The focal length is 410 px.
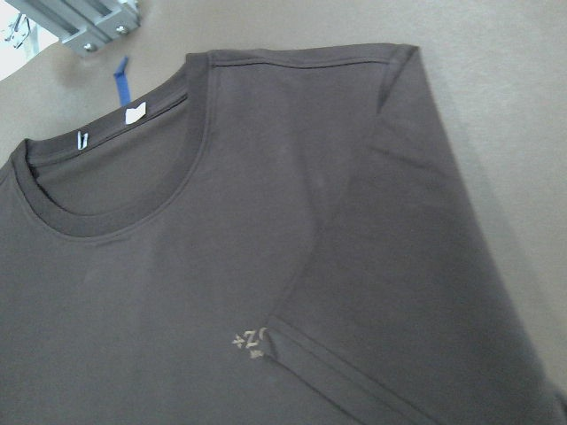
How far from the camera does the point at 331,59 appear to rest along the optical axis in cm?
27.0

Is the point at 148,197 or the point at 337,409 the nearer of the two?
the point at 337,409

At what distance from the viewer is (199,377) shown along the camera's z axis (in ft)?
0.85

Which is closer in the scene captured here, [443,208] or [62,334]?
[443,208]

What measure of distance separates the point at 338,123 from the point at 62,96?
24.7 cm

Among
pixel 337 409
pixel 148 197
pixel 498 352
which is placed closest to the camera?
pixel 498 352

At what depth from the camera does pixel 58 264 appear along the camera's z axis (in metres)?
0.32

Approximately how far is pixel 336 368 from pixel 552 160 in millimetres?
161

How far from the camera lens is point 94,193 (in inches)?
12.58

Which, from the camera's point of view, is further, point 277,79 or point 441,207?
point 277,79

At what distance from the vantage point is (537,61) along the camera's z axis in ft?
0.74

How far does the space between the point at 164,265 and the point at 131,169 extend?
8.1 centimetres

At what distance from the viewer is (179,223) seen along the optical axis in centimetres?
28.6

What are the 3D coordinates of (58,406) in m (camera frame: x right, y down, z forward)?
(-0.162, 0.140, 0.292)

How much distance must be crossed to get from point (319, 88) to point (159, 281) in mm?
169

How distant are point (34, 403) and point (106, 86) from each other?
0.819 feet

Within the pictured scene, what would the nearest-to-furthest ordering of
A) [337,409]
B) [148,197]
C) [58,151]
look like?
[337,409], [148,197], [58,151]

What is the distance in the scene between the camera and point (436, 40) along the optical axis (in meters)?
0.25

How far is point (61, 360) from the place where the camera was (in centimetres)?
29.9

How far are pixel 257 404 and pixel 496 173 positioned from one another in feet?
0.62

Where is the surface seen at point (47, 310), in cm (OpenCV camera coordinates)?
(-18.2, 7.6, 31.3)

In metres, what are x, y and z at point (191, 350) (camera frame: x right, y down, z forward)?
(-0.060, 0.090, 0.264)

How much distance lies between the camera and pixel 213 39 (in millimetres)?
307
